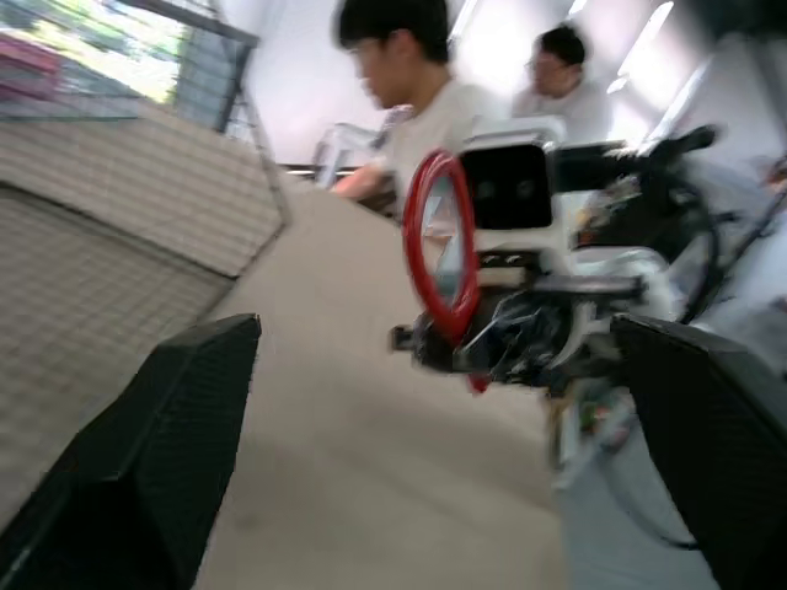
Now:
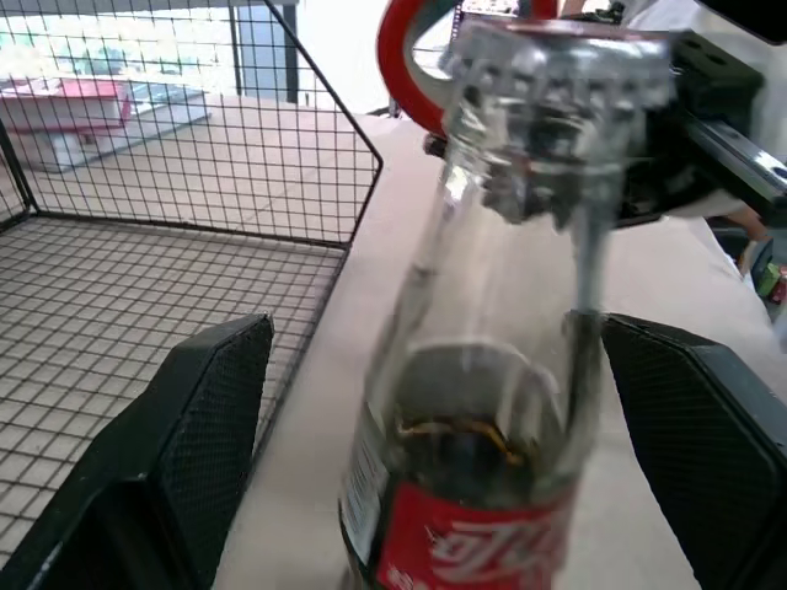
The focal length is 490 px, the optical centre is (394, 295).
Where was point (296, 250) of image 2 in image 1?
[186, 269]
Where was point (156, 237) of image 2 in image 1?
[48, 215]
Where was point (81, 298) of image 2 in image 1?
out of view
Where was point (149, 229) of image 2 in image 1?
[42, 205]
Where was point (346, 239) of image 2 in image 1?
[234, 272]
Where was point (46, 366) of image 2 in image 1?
out of view
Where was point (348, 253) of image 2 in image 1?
[236, 285]
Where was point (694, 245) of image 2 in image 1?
hidden
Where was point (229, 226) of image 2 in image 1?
[126, 228]
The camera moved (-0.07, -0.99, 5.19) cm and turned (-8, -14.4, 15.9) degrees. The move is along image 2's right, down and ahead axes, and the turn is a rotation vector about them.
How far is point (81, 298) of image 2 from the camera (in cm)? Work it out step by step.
In image 1: out of view, so can't triangulate
Depth ≈ 30.2 cm
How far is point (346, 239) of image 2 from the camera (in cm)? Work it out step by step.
In image 1: (234, 272)
Lens distortion: small
Without the rotation = (234, 272) rotated by (8, 14.4, -15.9) degrees = (351, 233)
Shift in y = 233 - 239 = -6 px, too small to triangulate
Depth ≈ 38.9 cm
